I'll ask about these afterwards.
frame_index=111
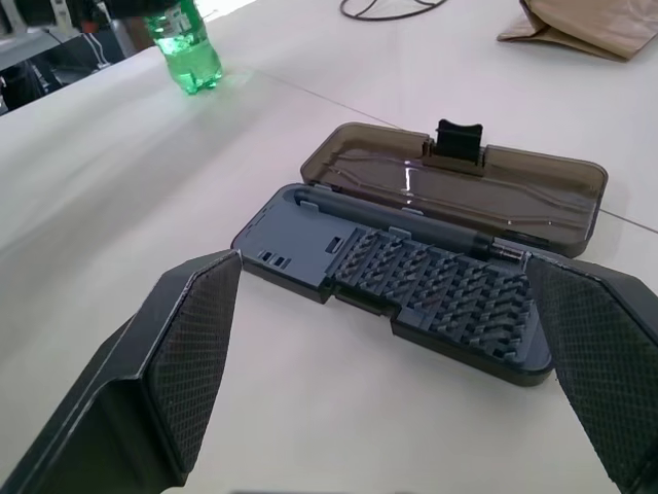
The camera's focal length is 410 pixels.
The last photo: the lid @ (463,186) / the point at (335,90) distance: 22 centimetres.
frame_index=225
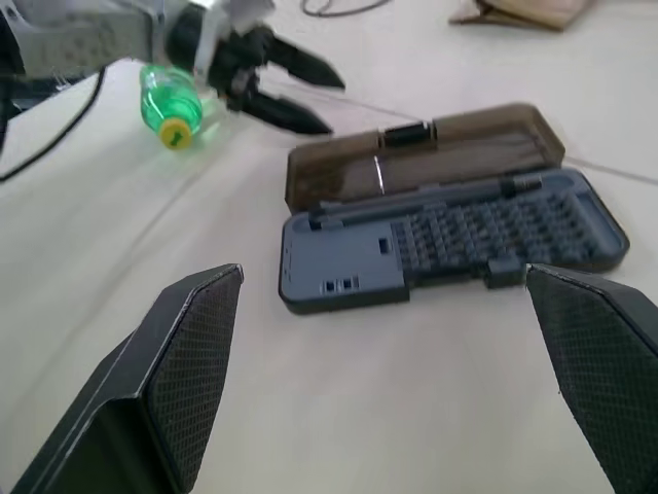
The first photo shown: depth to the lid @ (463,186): 30 centimetres.
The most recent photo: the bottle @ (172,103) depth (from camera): 42 centimetres.
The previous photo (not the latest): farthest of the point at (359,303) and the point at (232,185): The point at (232,185).
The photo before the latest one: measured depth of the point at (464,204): 28 centimetres.
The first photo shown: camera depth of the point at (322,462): 19 centimetres.
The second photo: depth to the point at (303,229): 29 centimetres.
